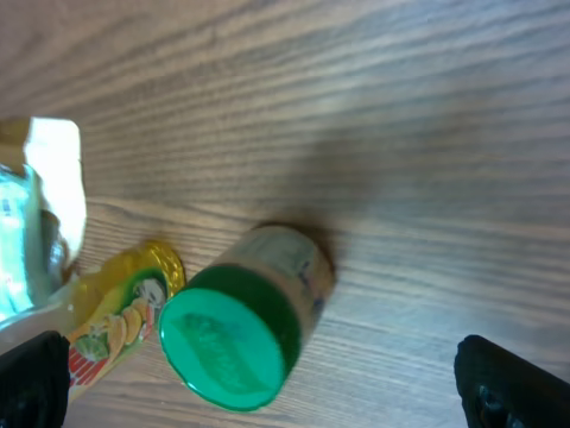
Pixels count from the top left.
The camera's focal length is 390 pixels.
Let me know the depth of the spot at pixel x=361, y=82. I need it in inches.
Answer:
approx. 7.6 in
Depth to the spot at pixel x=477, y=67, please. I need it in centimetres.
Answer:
approx. 17.4 cm
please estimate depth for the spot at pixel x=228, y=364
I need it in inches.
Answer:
approx. 6.9 in
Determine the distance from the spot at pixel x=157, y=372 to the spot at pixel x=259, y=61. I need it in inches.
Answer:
approx. 10.6 in
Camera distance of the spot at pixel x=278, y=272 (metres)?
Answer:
approx. 0.186 m
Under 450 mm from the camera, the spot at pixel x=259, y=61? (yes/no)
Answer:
yes
